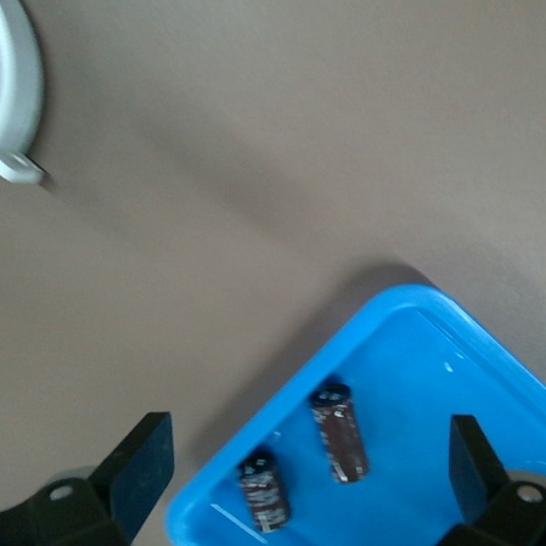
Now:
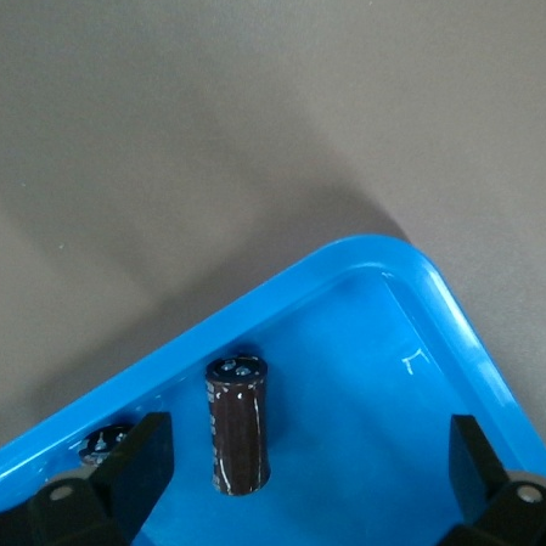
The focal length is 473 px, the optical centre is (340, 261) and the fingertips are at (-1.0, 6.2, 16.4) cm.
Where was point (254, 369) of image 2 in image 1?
[342, 393]
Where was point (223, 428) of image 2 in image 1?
[331, 439]
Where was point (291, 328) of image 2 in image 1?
[361, 359]
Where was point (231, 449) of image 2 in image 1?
[340, 452]
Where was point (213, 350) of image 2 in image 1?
[313, 388]
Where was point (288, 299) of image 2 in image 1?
[355, 342]
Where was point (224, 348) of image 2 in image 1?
[318, 384]
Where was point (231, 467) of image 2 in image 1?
[343, 464]
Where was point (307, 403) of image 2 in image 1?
[383, 408]
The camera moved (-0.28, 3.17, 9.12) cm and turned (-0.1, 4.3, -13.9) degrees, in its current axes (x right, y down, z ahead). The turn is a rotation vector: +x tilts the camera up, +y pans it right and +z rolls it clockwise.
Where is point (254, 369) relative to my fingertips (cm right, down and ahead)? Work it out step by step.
Match in image 1: (342, 393)
Lens distortion: small
Without the rotation = (342, 393) rotated by (0.1, -4.3, 13.9) degrees = (275, 385)
Shift in x = 275 - 254 = 21 px
Pixels from centre = 275 - 340 = -65 px
Depth = (focal length × move right - pixels from centre × move ahead) / shift = (473 × (-0.28) - (-65) × 9.12) / 21 = (-132.44 - (-592.8)) / 21 = 460.36 / 21 = 21.9 cm
Right of the camera = (x - centre x) × depth / focal length = (254 - 340) × 21.9 / 473 = -4.0 cm
Down from the camera = (y - centre y) × depth / focal length = (369 - 261) × 21.9 / 473 = 5.0 cm
From the fingertips = (right, down, depth) - fingertips = (-4.0, 5.0, 21.9) - (-1.0, 6.2, 16.4) = (-3.0, -1.2, 5.5) cm
If I closed now, would that point be between the fingertips? no
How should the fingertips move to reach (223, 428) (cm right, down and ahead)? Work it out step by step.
Match in image 1: (331, 439)
Lens distortion: small
Without the rotation = (331, 439) rotated by (0.1, -4.3, 13.9) degrees = (253, 428)
Shift in x = 253 - 223 = 30 px
Pixels from centre = 253 - 340 = -87 px
Depth = (focal length × move right - pixels from centre × move ahead) / shift = (473 × (-0.28) - (-87) × 9.12) / 30 = (-132.44 - (-793.44)) / 30 = 661 / 30 = 22.0 cm
Right of the camera = (x - centre x) × depth / focal length = (223 - 340) × 22.0 / 473 = -5.4 cm
Down from the camera = (y - centre y) × depth / focal length = (428 - 261) × 22.0 / 473 = 7.8 cm
From the fingertips = (right, down, depth) - fingertips = (-5.4, 7.8, 22.0) - (-1.0, 6.2, 16.4) = (-4.4, 1.6, 5.6) cm
If I closed now, would that point be between the fingertips? no
